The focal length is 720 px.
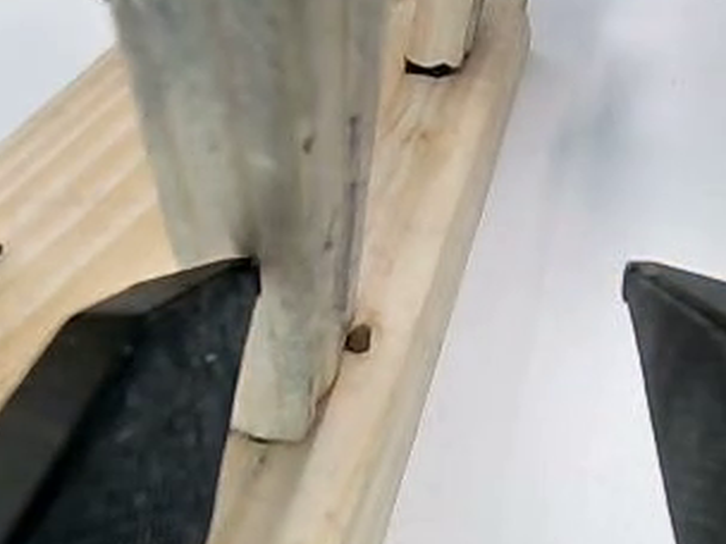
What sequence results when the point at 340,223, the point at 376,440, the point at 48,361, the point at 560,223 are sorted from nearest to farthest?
the point at 48,361 → the point at 340,223 → the point at 376,440 → the point at 560,223

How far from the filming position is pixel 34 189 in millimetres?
221

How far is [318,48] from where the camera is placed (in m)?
0.082

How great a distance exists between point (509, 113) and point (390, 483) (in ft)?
0.494

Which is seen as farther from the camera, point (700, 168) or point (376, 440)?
point (700, 168)

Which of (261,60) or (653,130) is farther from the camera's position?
(653,130)

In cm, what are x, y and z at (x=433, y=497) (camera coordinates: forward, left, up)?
(16.2, -1.6, -4.9)

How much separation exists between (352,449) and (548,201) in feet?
0.377

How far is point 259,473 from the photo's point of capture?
146 mm

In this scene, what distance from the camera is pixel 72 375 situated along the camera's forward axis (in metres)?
0.067

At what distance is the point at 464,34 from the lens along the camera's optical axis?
0.774 ft

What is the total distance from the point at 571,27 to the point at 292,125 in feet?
0.831

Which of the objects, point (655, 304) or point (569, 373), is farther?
point (569, 373)

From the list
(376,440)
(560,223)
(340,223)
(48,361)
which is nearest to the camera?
(48,361)

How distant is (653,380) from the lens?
0.289 feet

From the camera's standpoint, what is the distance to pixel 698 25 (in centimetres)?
30.0

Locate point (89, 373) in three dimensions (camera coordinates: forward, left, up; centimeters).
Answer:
(6.7, 2.4, -0.9)

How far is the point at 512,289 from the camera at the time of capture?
0.662 ft

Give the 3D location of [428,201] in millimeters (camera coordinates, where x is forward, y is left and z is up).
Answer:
(199, -19, 20)

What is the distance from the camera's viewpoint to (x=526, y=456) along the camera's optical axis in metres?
0.167

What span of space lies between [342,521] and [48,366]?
0.083 m

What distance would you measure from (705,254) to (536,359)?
67 millimetres
